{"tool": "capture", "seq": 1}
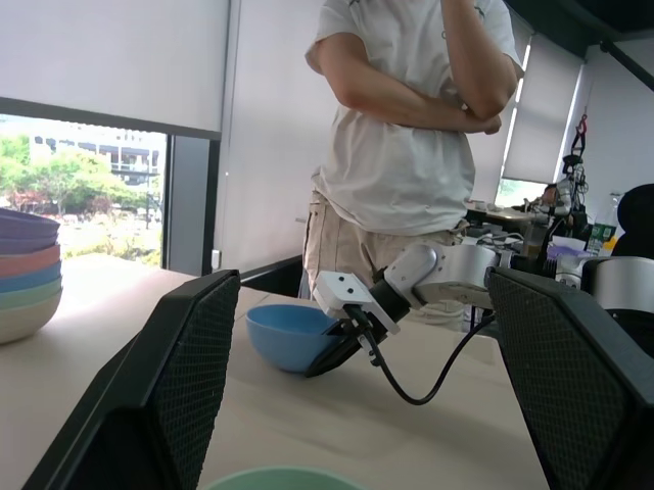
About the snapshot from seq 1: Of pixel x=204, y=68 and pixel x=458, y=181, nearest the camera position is pixel x=458, y=181.
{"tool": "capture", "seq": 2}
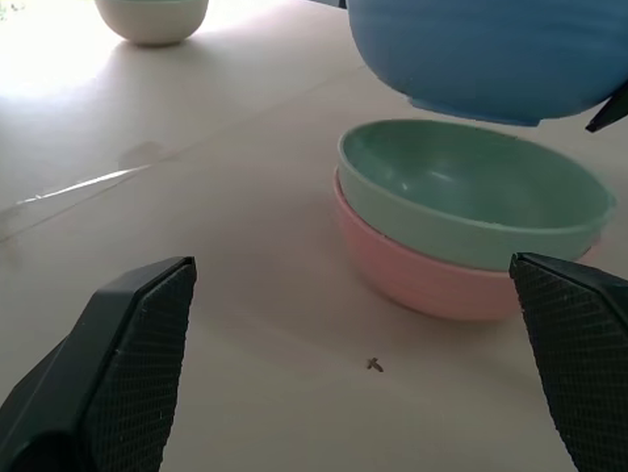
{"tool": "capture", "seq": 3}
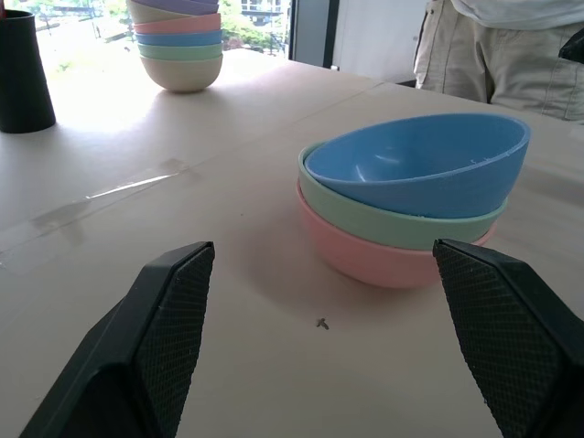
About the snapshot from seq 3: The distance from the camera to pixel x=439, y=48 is eight hundred seventy-one millimetres.
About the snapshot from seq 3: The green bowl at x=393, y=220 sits one hundred ninety-one millimetres from the camera.
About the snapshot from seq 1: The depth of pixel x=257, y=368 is four hundred sixty millimetres.
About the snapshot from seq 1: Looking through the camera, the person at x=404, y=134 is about eight hundred forty-two millimetres away.
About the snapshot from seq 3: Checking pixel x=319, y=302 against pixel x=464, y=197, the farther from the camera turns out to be pixel x=319, y=302.
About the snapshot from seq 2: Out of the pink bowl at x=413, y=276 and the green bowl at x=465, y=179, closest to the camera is the pink bowl.
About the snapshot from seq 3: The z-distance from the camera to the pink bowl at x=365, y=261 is two hundred eleven millimetres.
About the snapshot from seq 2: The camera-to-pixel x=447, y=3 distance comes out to two hundred four millimetres.
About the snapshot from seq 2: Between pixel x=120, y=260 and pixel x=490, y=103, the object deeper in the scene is pixel x=120, y=260.
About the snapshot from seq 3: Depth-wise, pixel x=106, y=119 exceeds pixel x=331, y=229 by two hundred seventy-four millimetres.
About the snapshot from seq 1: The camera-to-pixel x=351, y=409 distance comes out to four hundred nine millimetres.
